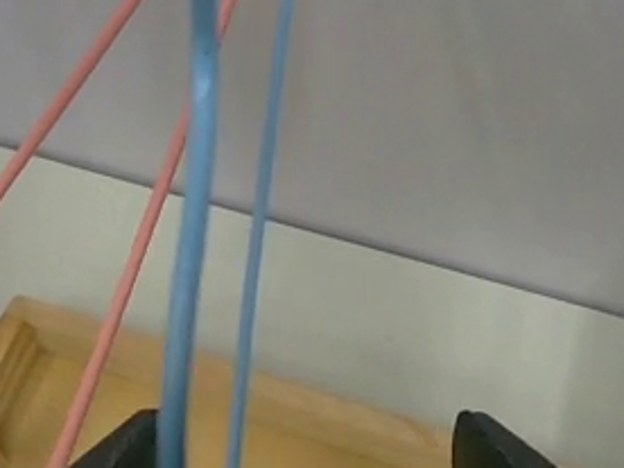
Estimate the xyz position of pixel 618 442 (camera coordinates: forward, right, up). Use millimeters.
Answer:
(581, 206, -140)

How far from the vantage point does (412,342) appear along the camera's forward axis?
61.9 cm

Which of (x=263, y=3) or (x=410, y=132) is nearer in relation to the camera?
(x=263, y=3)

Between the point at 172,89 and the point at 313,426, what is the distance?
234 millimetres

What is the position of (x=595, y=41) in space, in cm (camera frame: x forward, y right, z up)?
(44.5, 14.0, 9.4)

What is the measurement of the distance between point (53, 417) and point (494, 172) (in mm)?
325

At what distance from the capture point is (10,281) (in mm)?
639

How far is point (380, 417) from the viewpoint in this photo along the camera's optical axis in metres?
0.53

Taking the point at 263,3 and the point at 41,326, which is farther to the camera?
the point at 41,326

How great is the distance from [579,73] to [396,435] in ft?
0.76

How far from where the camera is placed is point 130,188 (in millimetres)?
686

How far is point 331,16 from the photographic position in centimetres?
48.9

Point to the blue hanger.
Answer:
[191,215]

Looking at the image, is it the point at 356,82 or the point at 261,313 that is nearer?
the point at 356,82

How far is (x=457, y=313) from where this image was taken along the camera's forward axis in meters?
0.63

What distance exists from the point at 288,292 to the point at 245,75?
0.546ft

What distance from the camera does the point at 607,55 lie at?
450 millimetres

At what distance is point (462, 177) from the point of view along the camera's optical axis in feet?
1.86
